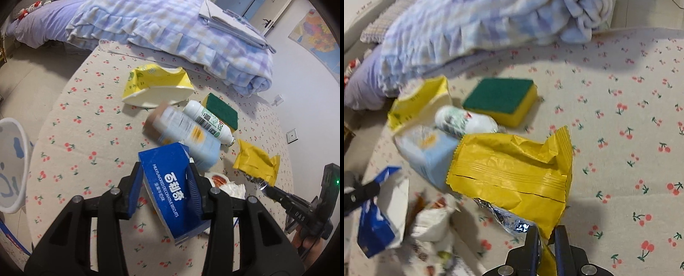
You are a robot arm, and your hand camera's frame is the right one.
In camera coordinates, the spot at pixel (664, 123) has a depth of 18.0 centimetres.
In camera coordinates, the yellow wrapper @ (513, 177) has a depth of 12.9 centimetres.
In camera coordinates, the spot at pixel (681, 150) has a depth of 15.5 centimetres.
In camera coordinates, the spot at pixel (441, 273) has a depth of 14.5 centimetres.
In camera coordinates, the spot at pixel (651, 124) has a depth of 18.4 centimetres.
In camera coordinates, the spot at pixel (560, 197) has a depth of 11.3 centimetres.
